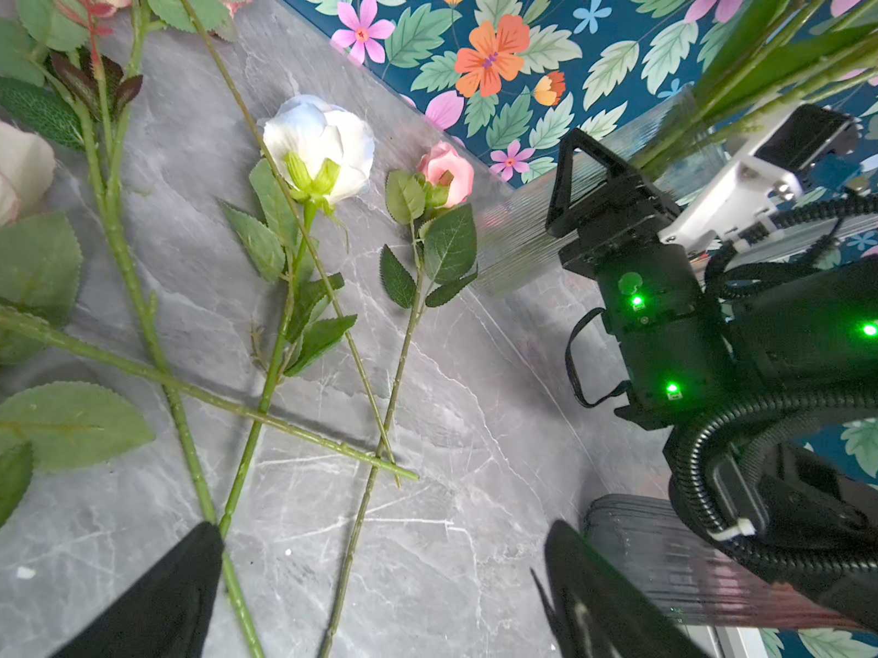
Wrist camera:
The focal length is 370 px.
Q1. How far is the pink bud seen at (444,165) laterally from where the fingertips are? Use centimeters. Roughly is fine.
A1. Right: 5 centimeters

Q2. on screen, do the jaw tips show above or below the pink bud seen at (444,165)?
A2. Below

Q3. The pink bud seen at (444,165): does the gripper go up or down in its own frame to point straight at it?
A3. Up

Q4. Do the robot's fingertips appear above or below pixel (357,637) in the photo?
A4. Above

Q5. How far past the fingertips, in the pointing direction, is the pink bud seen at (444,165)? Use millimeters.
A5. Approx. 299 millimeters

